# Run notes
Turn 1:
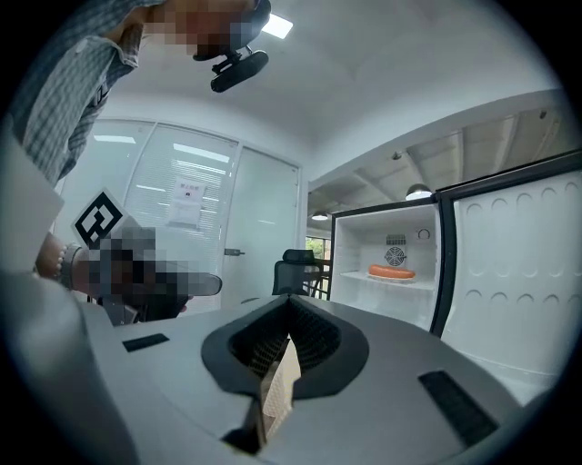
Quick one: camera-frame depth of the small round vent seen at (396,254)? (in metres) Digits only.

0.50

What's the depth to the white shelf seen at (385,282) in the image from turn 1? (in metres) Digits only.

0.40

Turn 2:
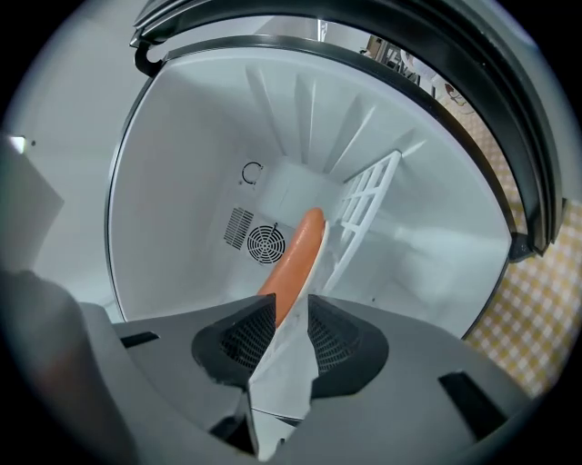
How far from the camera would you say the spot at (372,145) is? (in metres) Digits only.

0.10

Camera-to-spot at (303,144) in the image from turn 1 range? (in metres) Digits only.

2.04

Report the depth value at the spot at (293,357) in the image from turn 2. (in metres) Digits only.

0.22

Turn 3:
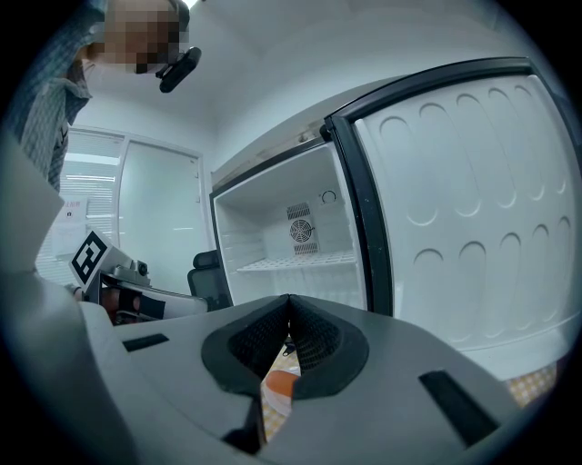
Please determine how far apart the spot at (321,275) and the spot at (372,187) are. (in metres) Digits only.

0.38

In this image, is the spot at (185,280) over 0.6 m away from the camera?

Yep.

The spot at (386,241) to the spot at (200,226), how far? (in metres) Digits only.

1.79

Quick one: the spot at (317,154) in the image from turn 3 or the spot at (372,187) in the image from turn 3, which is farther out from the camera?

spot at (317,154) in the image from turn 3

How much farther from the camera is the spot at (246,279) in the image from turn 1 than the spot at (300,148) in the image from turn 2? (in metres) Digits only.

1.34

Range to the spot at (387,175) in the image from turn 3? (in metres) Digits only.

0.14

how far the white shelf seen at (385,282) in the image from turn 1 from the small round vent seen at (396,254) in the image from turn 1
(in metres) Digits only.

0.18

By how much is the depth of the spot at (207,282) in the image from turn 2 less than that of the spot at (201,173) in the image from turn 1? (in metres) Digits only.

0.99

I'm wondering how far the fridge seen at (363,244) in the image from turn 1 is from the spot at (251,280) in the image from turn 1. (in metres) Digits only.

1.34

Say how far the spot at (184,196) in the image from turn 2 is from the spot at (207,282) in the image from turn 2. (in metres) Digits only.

0.23

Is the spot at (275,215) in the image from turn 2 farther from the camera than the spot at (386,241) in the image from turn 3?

Yep.

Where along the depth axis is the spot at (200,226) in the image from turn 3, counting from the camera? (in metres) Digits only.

1.48

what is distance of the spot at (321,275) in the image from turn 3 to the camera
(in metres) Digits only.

0.47

